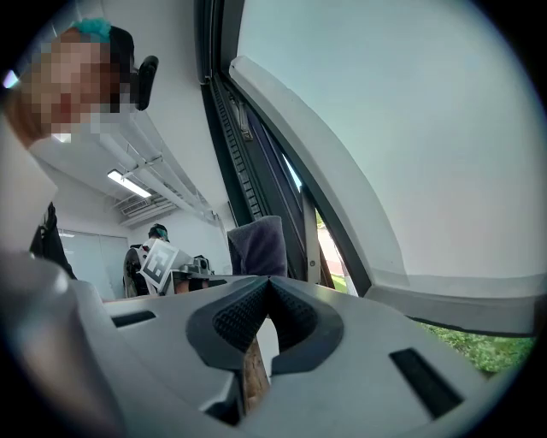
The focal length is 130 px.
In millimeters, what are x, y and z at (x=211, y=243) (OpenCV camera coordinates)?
(-1413, 638, 2807)

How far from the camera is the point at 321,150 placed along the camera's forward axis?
223 millimetres

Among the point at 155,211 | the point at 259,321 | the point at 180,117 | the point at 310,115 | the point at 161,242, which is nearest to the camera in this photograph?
the point at 259,321

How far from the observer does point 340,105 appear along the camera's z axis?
0.488 ft

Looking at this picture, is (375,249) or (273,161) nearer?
(375,249)

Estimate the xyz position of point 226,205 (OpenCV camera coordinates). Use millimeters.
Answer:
(-690, -153, 1861)

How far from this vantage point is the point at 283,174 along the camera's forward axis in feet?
0.964

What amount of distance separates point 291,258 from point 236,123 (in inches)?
11.96

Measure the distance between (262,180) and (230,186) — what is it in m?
0.066

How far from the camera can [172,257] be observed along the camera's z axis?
0.500 feet

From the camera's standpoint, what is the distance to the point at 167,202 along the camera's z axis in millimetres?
2492

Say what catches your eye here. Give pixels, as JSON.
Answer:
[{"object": "cloth", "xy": [255, 243]}]

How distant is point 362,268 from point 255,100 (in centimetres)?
46.3

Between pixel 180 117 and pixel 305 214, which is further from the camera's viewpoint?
pixel 180 117

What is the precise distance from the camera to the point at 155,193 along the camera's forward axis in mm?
2270

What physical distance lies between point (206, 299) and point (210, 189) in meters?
1.325

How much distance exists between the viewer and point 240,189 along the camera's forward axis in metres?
0.241

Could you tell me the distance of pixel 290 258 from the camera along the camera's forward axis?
9.00 inches
